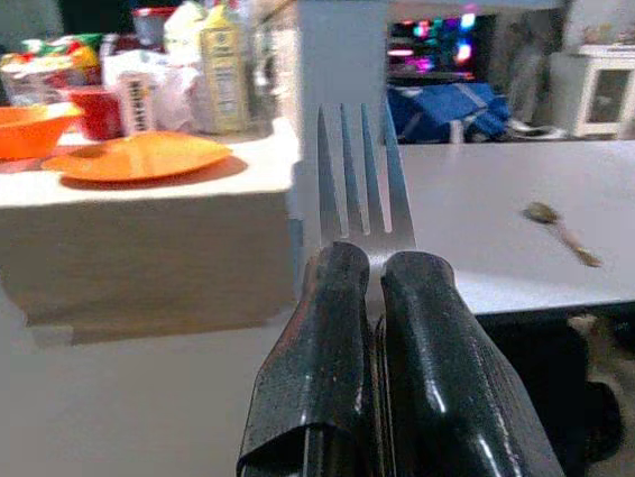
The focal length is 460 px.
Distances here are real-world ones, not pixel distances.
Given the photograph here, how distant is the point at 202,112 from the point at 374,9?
0.438 m

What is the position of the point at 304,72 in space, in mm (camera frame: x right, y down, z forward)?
(-13, -167, 452)

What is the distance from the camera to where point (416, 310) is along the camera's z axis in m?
0.072

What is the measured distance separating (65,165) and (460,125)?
2.771ft

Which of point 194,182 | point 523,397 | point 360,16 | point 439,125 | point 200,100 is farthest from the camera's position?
point 439,125

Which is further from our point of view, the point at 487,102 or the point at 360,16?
the point at 487,102

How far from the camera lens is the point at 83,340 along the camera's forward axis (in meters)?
0.555

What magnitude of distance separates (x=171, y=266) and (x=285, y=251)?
0.130m

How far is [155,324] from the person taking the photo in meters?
0.558

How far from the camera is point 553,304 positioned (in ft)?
1.446

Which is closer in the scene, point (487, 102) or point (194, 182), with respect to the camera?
point (194, 182)

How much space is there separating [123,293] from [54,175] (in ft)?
0.606

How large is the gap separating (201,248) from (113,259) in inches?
3.73

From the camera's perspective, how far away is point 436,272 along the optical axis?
83 mm

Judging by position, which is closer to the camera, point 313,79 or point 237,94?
point 313,79

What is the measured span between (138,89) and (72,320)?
0.378 metres

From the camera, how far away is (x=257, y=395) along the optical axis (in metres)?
0.065

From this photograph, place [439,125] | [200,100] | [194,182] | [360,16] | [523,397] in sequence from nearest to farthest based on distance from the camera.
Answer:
[523,397] < [360,16] < [194,182] < [200,100] < [439,125]

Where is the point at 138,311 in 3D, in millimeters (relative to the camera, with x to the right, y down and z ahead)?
(-211, 86, 544)

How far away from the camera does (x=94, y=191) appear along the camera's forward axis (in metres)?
0.508

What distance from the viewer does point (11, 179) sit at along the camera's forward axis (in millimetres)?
565

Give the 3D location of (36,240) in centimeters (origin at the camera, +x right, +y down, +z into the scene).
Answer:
(-29.5, 0.2, 48.6)

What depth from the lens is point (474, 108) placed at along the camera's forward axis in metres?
1.095
